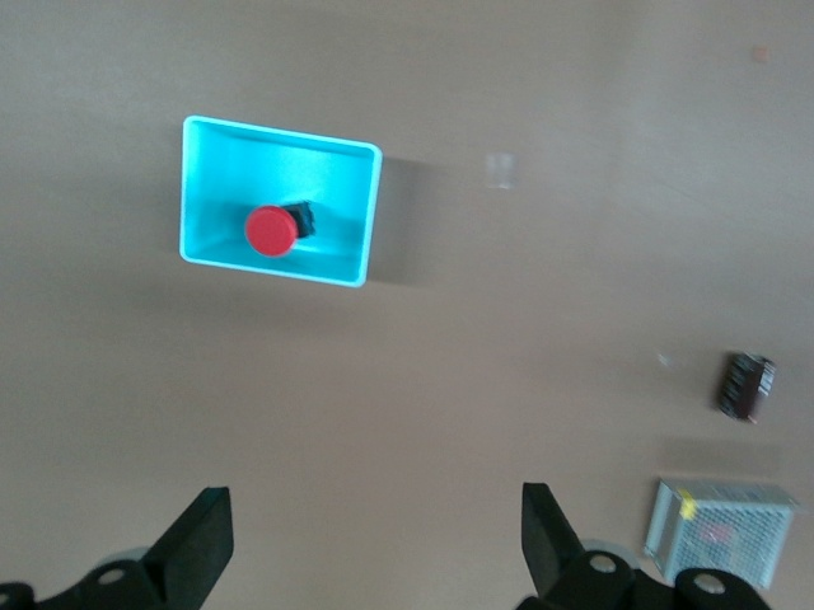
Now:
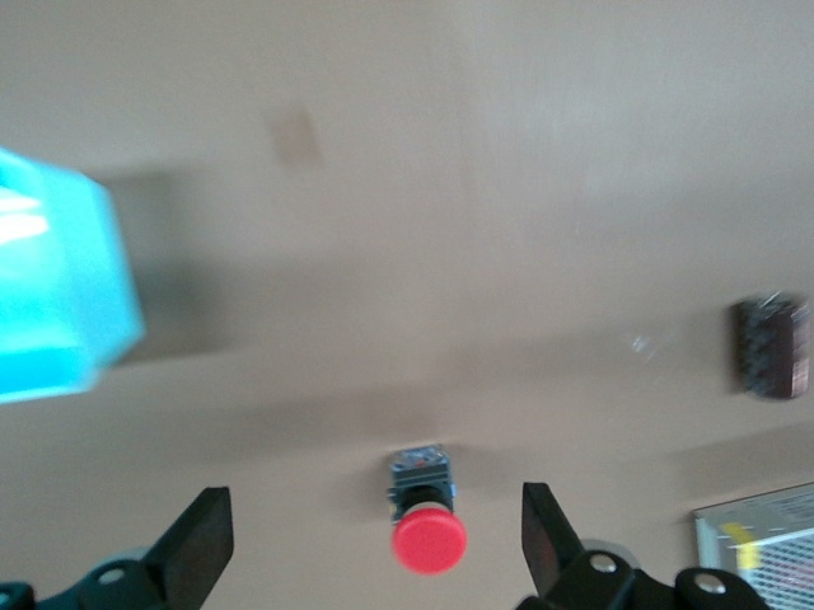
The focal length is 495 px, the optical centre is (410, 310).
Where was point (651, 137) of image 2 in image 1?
[716, 233]
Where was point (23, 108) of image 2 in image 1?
[351, 101]
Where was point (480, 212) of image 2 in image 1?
[597, 247]
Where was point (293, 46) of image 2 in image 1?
[524, 113]
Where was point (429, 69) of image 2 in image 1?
[599, 152]
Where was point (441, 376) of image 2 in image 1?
[536, 341]
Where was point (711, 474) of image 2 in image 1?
[680, 457]
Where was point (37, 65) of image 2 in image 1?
[370, 79]
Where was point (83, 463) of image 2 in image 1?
[294, 326]
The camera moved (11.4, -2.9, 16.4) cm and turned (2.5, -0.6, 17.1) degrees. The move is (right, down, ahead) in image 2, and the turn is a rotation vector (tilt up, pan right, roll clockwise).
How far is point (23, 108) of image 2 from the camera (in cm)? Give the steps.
Match in image 1: (351, 101)
Lens distortion: small
Corrected for the turn = (351, 101) rotated by (-2.5, 0.6, -17.1) degrees = (302, 151)
Parallax in x = 302 − 23 = 279 px
Pixels from centre = 302 − 410 = -108 px
Depth = (focal length × move right − pixels from centre × move ahead) ÷ parallax = (495 × 11.4 − (-108) × 16.4) ÷ 279 = (5643 − (-1771.2)) ÷ 279 = 7414.2 ÷ 279 = 26.6 cm
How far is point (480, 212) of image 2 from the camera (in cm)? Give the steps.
Match in image 1: (597, 247)
Lens distortion: small
Corrected for the turn = (597, 247) rotated by (-2.5, 0.6, -17.1) degrees = (578, 216)
Parallax in x = 578 − 480 = 98 px
Pixels from centre = 578 − 410 = 168 px
Depth = (focal length × move right − pixels from centre × move ahead) ÷ parallax = (495 × 11.4 − 168 × 16.4) ÷ 98 = (5643 − 2755.2) ÷ 98 = 2887.8 ÷ 98 = 29.5 cm
